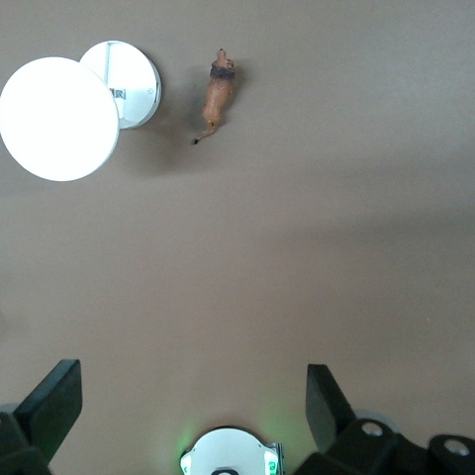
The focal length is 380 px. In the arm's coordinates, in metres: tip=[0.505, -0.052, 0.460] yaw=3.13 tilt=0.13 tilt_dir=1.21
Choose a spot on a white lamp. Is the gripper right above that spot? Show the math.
White lamp: at (64, 109)
Spot straight below the gripper: (225, 219)
Error right in the picture ~ -0.146 m
Error up in the picture ~ 0.147 m
Picture right, in the arm's axes = (cos(yaw), sin(yaw)) = (cos(3.13), sin(3.13)) = (-1.000, 0.012)
Picture up, in the arm's axes = (-sin(yaw), cos(yaw)) = (-0.012, -1.000)
Move = error right * picture right + error up * picture up = -0.146 * (-1.000, 0.012) + 0.147 * (-0.012, -1.000) = (0.144, -0.149) m
Goal = tip + move = (0.505, -0.052) + (0.144, -0.149) = (0.649, -0.201) m
Distance to move = sqrt(0.144**2 + (-0.149)**2) = 0.207 m
Lined up (within 0.02 m)? 0.207 >= 0.02, so no
